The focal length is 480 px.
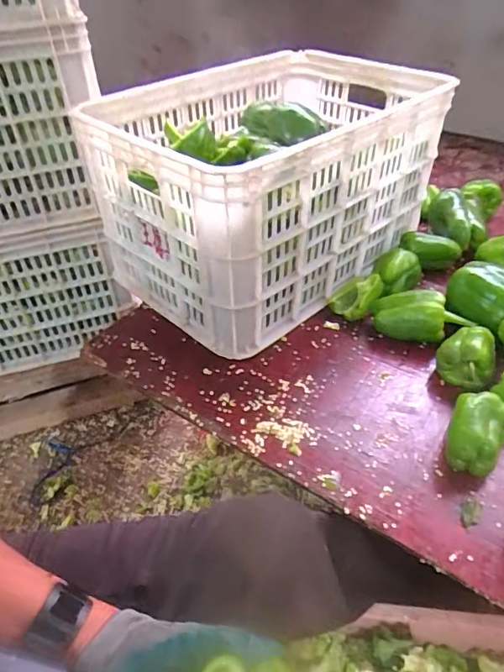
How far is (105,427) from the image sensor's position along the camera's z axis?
1.062m

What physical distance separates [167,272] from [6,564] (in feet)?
1.410

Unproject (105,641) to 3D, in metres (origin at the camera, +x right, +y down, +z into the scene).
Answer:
(-0.117, 0.244, 0.386)

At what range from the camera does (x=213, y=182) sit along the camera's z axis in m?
0.526

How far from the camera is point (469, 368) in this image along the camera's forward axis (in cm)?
63.2

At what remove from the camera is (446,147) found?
3.914 ft

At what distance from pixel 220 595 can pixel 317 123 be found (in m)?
0.627

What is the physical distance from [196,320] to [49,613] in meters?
0.429

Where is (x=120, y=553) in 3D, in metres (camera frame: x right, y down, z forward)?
(-0.133, 0.219, 0.487)

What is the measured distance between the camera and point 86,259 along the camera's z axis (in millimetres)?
869

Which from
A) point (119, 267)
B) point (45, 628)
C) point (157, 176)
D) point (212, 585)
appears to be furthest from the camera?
point (119, 267)

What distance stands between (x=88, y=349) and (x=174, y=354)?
130 millimetres

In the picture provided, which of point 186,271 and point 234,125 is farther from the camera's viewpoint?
point 234,125

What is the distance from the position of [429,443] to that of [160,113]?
65.2 centimetres

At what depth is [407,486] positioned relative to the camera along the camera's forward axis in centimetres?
54.9

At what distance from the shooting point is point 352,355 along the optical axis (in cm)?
71.0

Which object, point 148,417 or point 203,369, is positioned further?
point 148,417

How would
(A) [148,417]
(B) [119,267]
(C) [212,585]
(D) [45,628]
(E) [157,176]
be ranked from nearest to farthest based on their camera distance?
(D) [45,628]
(C) [212,585]
(E) [157,176]
(B) [119,267]
(A) [148,417]

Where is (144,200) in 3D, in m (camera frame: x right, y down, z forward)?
(-0.150, -0.188, 0.669)

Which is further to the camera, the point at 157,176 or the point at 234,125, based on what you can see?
the point at 234,125

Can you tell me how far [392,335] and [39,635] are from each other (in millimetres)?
566

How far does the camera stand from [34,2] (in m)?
0.637

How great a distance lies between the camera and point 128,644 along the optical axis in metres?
0.383
